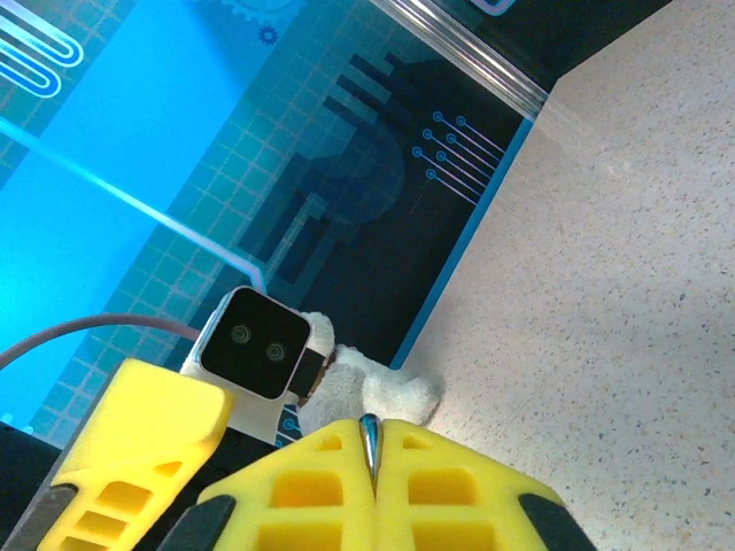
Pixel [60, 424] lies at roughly 61 cm from the camera.
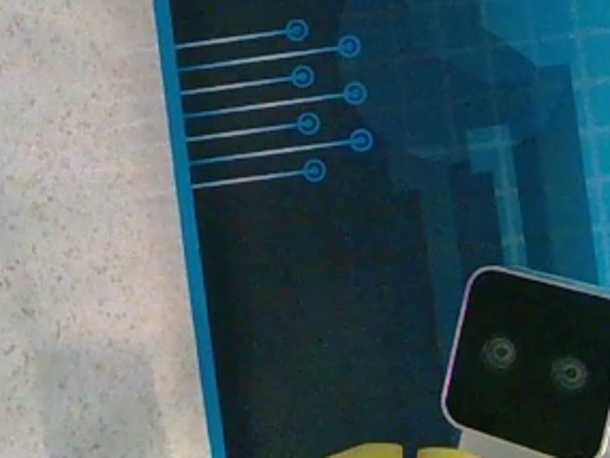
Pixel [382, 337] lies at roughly 65 cm from the camera.
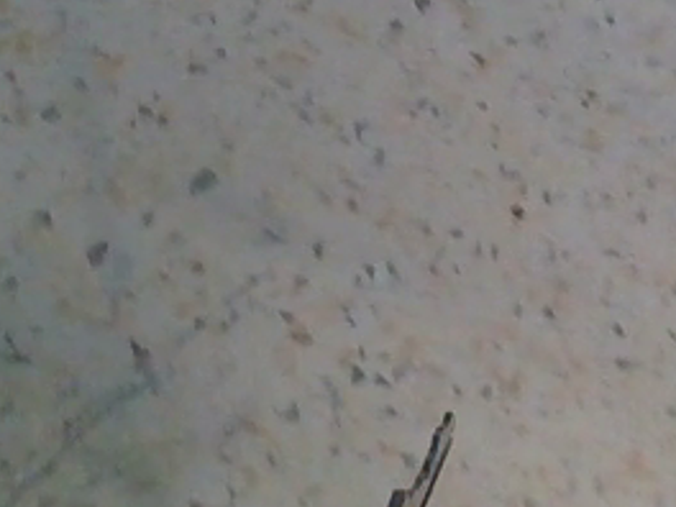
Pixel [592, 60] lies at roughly 18 cm from the camera.
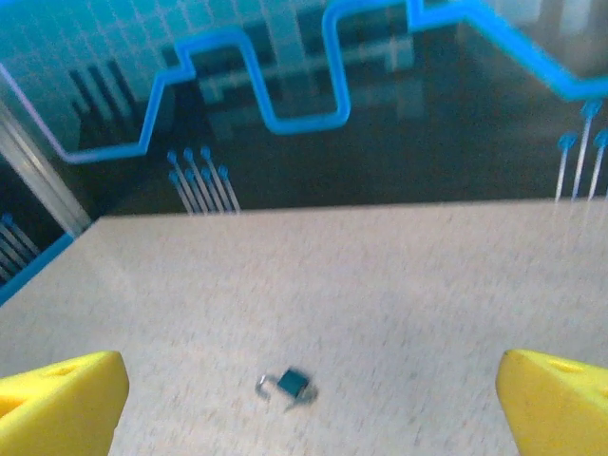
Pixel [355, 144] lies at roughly 54 cm from the camera.
